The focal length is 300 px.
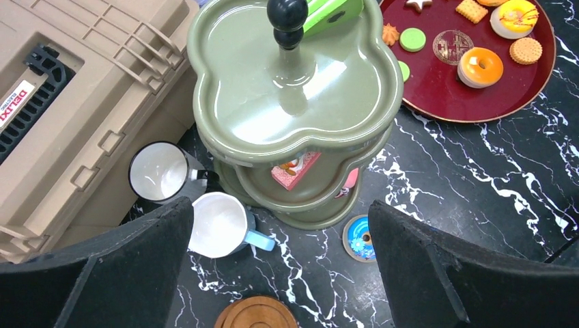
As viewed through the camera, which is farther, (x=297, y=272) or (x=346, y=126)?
(x=297, y=272)

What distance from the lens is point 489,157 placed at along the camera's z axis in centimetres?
47.7

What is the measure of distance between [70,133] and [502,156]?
60.5 cm

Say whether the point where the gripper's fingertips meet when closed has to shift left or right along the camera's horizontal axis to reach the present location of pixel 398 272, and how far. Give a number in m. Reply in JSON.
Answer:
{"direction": "right", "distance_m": 0.045}

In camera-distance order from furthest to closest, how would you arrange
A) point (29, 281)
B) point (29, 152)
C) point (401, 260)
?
point (29, 152) → point (401, 260) → point (29, 281)

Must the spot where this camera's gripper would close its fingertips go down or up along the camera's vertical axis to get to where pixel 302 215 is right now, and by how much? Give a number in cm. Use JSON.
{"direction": "down", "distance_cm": 5.9}

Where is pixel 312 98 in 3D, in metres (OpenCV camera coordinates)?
(0.025, -0.060, 0.259)

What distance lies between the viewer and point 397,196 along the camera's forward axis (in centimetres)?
47.5

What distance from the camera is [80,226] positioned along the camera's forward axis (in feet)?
1.271

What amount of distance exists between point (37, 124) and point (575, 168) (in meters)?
0.740

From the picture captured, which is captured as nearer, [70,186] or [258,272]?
[70,186]

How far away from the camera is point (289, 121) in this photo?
0.832 feet

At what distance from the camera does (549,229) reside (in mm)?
446

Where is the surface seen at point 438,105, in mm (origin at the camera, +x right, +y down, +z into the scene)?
(263, -104, 498)

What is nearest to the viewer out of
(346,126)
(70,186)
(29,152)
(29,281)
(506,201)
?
(29,281)

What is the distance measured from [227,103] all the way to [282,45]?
0.227ft

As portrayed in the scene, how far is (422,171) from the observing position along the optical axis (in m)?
0.481

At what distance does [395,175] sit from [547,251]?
24.6 cm

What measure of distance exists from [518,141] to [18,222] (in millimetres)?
693

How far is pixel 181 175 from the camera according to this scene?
0.456m

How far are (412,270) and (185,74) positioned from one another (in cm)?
38.9

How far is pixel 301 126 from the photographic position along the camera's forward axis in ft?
0.823

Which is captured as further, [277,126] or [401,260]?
[277,126]

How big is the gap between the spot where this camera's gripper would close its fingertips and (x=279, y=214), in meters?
0.322

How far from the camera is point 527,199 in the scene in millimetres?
458

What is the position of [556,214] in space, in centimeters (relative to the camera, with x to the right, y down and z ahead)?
(42.0, 7.4, 45.0)

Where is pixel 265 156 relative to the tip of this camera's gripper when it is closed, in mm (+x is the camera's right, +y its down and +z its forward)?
(-13, -26, 87)
